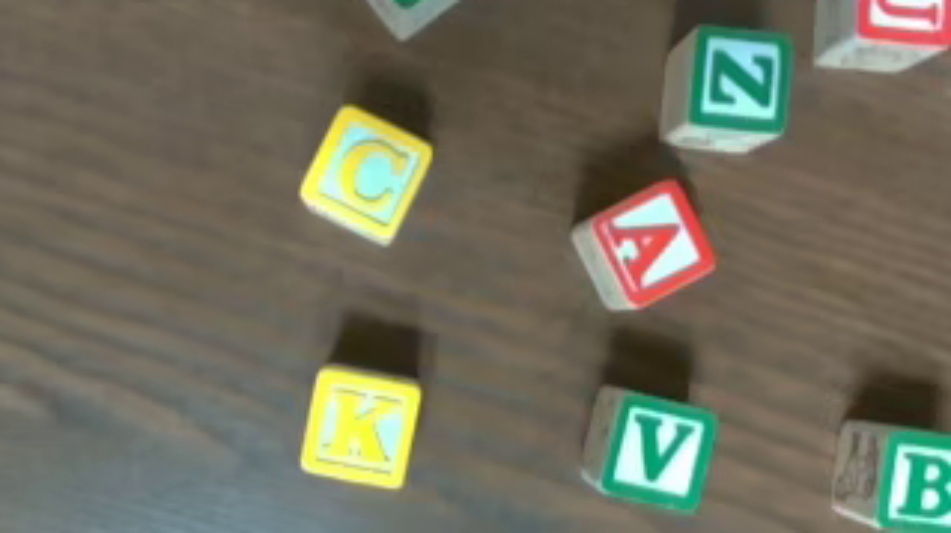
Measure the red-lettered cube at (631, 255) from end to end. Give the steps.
Physical size ≈ 3.4 cm
Opposite edges: (592, 275), (698, 222)
Size in pixels = √((698 - 592)² + (275 - 222)²) = 119 px
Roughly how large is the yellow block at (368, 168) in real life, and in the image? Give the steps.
Physical size ≈ 3.1 cm
Opposite edges: (341, 224), (390, 126)
Size in pixels = √((390 - 341)² + (224 - 126)²) = 110 px
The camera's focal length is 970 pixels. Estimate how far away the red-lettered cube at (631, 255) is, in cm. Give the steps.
Depth = focal length · physical size / size in pixels = 970 · 3.4 / 119 = 27.7 cm
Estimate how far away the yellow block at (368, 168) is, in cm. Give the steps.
Depth = focal length · physical size / size in pixels = 970 · 3.1 / 110 = 27.3 cm
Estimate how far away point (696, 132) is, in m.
0.292
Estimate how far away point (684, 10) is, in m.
0.311
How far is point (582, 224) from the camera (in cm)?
29.5
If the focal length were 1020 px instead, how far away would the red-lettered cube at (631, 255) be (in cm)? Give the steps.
Depth = focal length · physical size / size in pixels = 1020 · 3.4 / 119 = 29.1 cm
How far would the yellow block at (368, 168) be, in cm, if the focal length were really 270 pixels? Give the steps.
Depth = focal length · physical size / size in pixels = 270 · 3.1 / 110 = 7.6 cm
